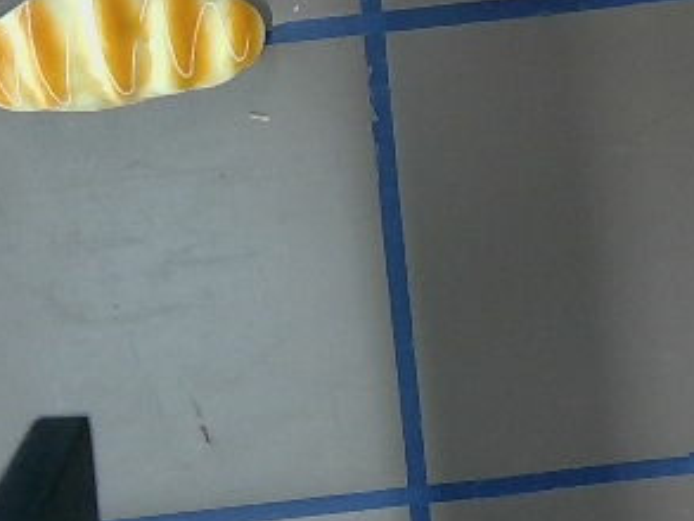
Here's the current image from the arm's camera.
Is the spot at (631, 391) out past 760 mm from the camera? True or false?
False.
How far back from the lens is the spot at (626, 455) in mm? Just the number.
566
How much distance separates the camera from the spot at (36, 34) in mm? Just the number.
483
How much distance separates the camera from the spot at (50, 233) in mm? Just the number.
530
Please report the distance between the lens and the spot at (574, 297). Use mm. Just the number.
544
